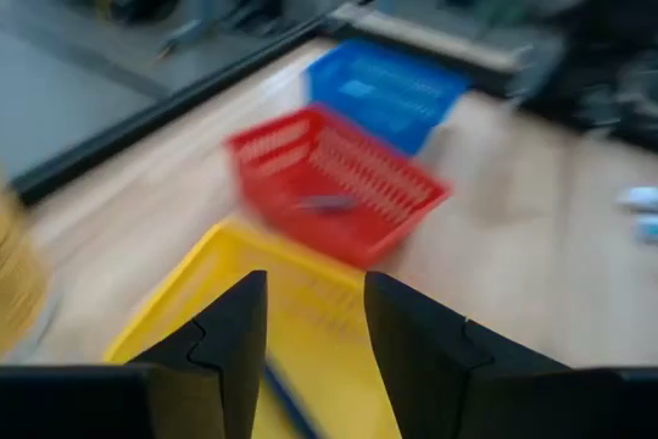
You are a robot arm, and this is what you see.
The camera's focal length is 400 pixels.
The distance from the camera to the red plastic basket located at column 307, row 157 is 39.0 cm.
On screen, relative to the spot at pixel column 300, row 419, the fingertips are higher.
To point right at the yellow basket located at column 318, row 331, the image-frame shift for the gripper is down.
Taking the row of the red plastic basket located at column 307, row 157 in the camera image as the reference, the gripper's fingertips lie below it.
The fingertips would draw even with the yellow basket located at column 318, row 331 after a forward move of 12.5 cm.
